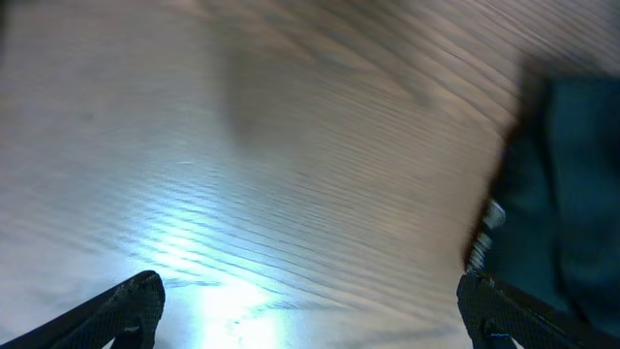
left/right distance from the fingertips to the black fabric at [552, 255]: 21.0 centimetres to the right
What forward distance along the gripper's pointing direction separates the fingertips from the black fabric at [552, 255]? 14.3 centimetres
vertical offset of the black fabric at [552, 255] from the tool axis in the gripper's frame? 11.0 centimetres down
